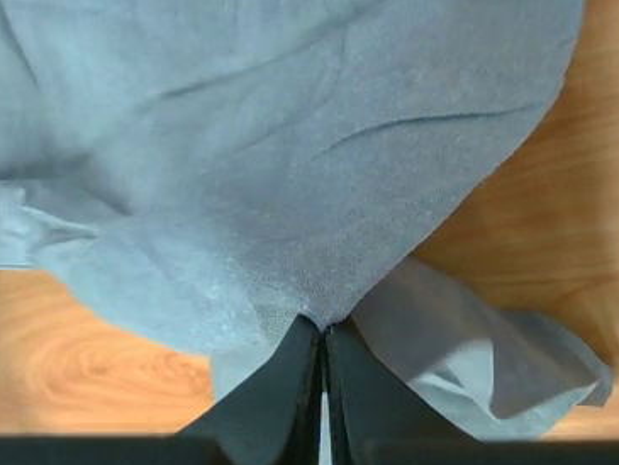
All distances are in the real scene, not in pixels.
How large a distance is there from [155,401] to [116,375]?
0.03 meters

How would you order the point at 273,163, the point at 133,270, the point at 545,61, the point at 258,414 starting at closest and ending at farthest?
the point at 258,414
the point at 545,61
the point at 273,163
the point at 133,270

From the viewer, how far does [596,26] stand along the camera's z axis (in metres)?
0.23

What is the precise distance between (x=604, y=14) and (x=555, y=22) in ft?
0.09

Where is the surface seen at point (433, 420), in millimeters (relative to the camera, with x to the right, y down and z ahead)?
(16, 24, 82)

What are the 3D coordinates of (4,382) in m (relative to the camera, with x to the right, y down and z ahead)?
(-0.225, 0.111, 0.489)

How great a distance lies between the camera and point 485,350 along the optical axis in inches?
9.67

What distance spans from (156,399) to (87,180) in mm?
151

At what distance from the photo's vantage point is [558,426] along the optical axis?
298 mm

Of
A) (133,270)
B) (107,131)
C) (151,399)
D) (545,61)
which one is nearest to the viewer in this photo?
(545,61)

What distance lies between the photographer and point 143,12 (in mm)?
307

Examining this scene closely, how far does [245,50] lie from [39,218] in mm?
146

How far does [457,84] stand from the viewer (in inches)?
8.92

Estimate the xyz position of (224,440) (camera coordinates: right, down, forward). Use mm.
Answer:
(-10, 24, 75)

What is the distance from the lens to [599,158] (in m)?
0.25

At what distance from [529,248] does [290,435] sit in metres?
0.22

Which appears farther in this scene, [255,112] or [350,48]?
[255,112]

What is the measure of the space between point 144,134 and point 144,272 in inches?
2.83

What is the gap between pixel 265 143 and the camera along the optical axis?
0.925 ft

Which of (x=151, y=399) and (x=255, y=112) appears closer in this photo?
(x=255, y=112)

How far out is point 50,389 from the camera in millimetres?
466

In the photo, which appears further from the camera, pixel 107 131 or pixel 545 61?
pixel 107 131

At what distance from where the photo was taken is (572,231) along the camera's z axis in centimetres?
26.4
